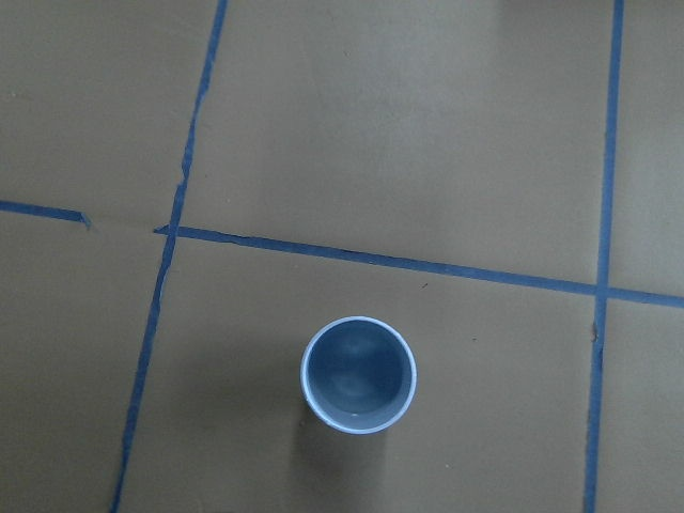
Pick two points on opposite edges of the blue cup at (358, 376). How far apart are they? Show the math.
Actual size: about 7.9 cm
Endpoints: (358, 316), (358, 433)
Apparent size = 433 - 316 = 117 px
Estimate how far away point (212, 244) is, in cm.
46.3
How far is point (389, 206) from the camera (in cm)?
46.6
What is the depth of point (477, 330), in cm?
44.4
